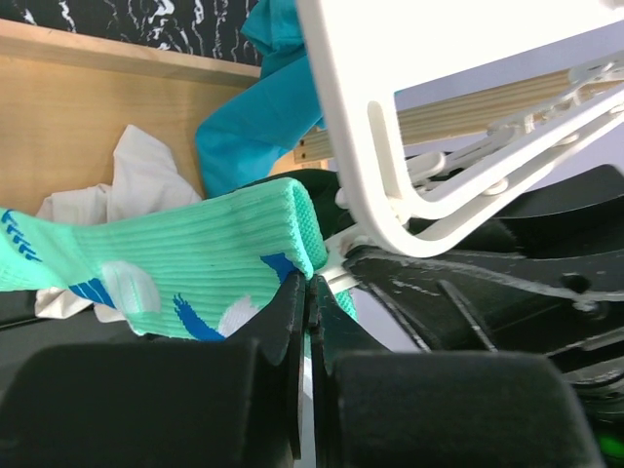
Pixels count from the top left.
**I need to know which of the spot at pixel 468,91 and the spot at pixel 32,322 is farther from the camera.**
The spot at pixel 468,91 is the farther one.

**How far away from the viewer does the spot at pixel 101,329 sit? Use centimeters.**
Around 44.9 cm.

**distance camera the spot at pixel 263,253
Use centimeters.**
It's roughly 15.5 cm from the lens.

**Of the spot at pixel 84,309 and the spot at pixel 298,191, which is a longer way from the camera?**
Looks like the spot at pixel 84,309.

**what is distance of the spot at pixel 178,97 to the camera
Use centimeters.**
The depth is 51.9 cm.

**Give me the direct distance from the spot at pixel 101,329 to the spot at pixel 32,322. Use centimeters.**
About 7.0 cm apart.

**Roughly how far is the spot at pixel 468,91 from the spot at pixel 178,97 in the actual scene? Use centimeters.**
Somewhere around 39.4 cm.

